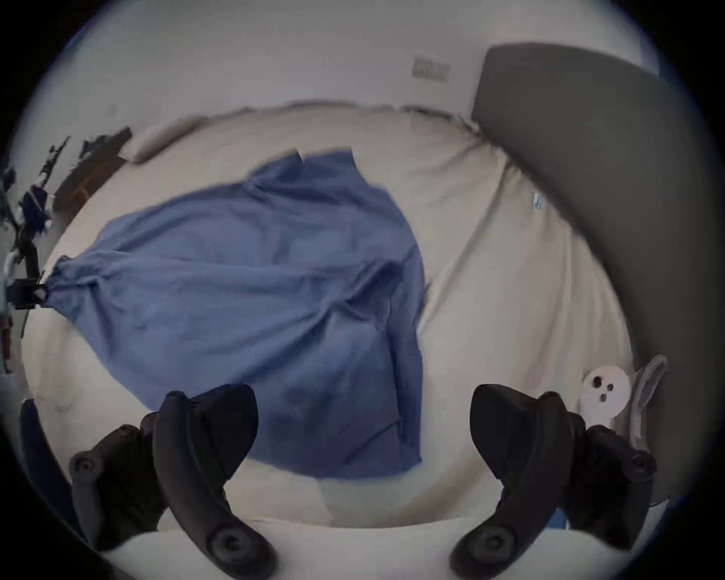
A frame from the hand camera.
In this picture, how far from the camera is pixel (308, 332), in centimeters? Digits only.

14.4

Which one's nearer, pixel (182, 336) or pixel (517, 200)?

pixel (182, 336)

Depth of pixel (316, 297) minus depth of pixel (272, 354), in centimeters? Digits only.

2.9

What's the camera's distance to pixel (454, 171), in centimeters? Digits only.

31.2

What's the depth of pixel (194, 185) in this frame, in centimeters? Digits only.

24.9

Next, the distance between pixel (308, 332) and pixel (454, 171). Give it in centimeters. Digits only.

34.9

